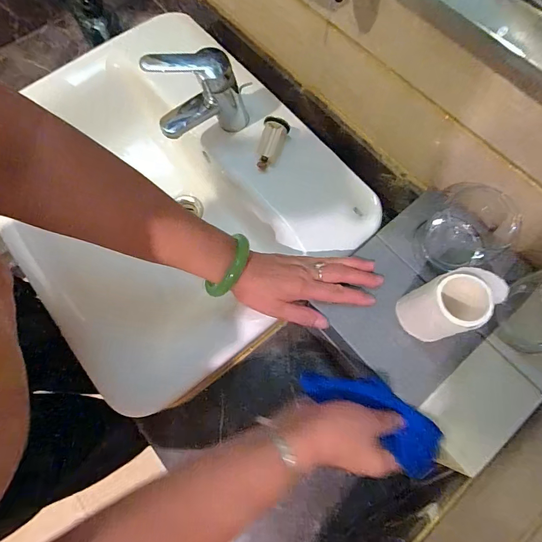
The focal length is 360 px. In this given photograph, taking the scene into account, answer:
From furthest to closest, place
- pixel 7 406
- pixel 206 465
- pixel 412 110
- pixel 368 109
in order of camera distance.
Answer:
pixel 368 109, pixel 412 110, pixel 206 465, pixel 7 406

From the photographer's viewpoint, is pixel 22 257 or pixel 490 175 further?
pixel 22 257

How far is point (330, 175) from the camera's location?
0.50 m

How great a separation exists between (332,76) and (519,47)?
0.29m

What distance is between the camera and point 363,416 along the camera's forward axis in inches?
13.09

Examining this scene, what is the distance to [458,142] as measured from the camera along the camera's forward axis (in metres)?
0.40

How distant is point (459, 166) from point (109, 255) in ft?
1.58

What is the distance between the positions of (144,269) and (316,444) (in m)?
0.35

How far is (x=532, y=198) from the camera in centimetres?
37.0

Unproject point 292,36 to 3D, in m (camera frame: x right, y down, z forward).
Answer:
(0.032, -0.353, 0.534)

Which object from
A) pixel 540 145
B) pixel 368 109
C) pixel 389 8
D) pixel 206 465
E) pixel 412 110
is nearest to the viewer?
pixel 206 465

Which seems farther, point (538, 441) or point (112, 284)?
point (112, 284)

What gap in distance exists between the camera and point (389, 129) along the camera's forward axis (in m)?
0.48

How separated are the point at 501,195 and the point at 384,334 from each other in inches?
7.92

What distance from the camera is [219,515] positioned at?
0.27 meters

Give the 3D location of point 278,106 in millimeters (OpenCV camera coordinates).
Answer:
(11, -251, 543)

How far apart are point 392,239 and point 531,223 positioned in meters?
0.14

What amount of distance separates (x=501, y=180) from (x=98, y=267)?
52.9cm

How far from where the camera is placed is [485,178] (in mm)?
398

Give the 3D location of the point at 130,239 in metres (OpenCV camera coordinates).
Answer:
(-0.131, -0.029, 0.332)

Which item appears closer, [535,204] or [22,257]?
[535,204]

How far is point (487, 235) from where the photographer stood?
16.38 inches

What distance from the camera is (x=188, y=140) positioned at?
24.16 inches
